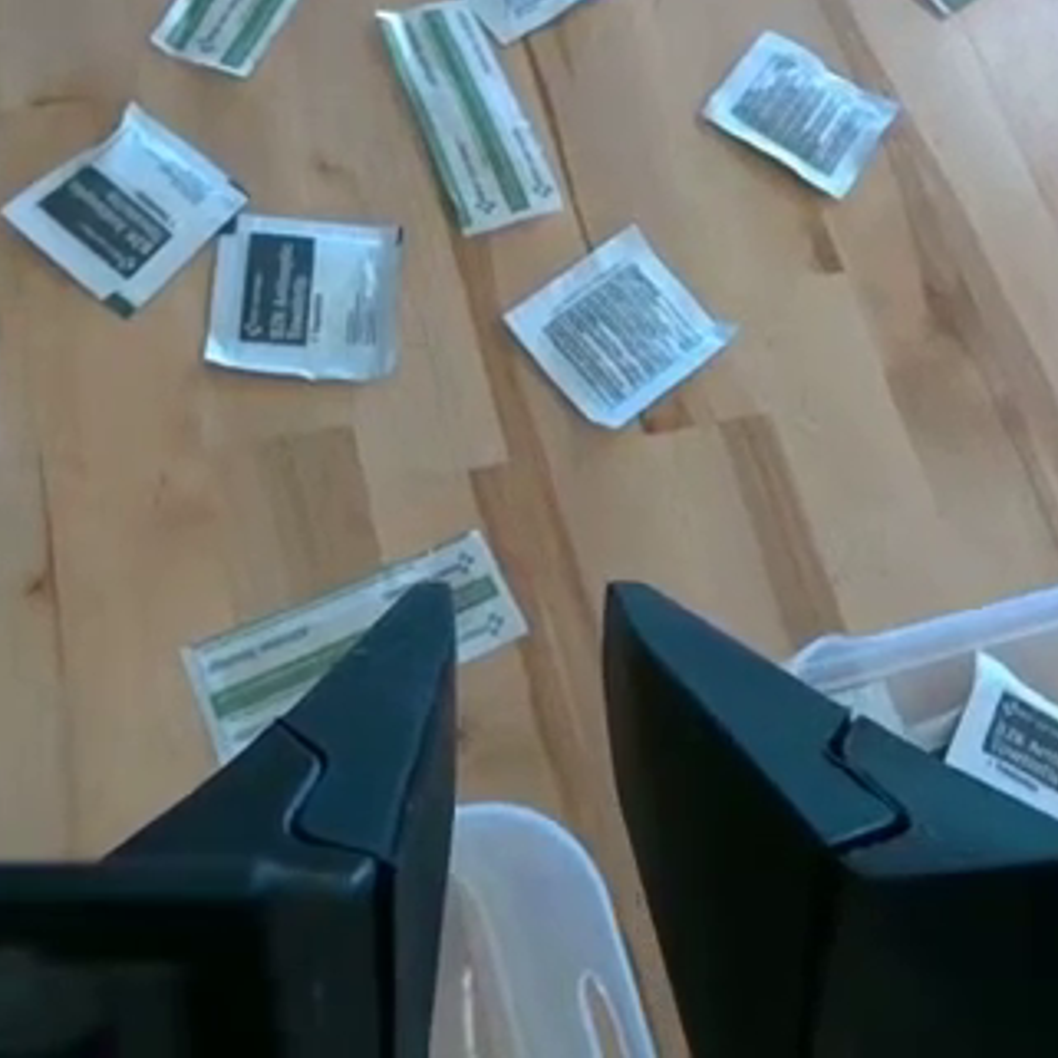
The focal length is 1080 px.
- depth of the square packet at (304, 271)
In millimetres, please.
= 328
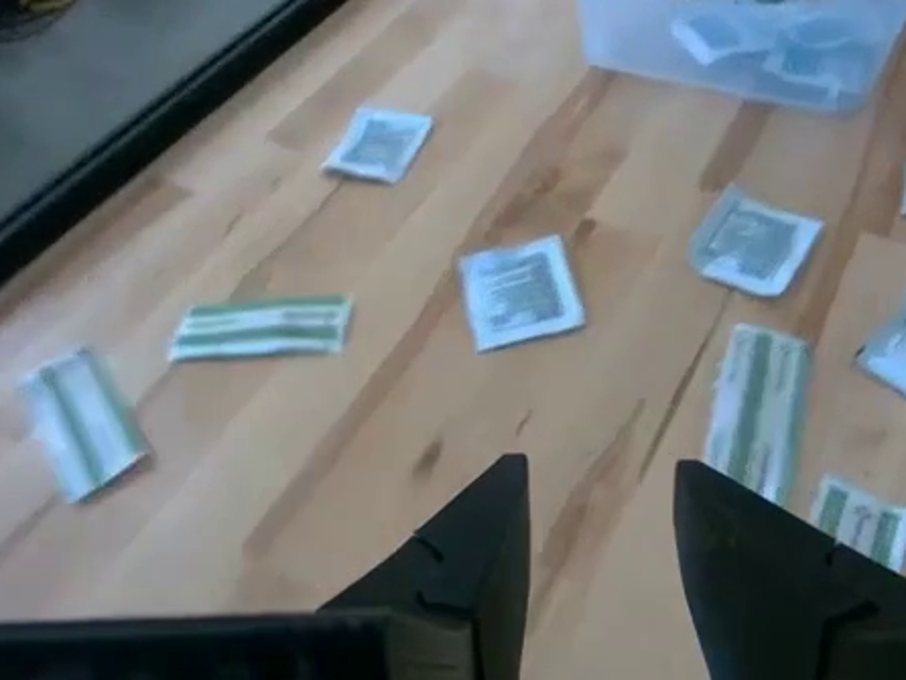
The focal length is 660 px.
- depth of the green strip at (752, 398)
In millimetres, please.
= 277
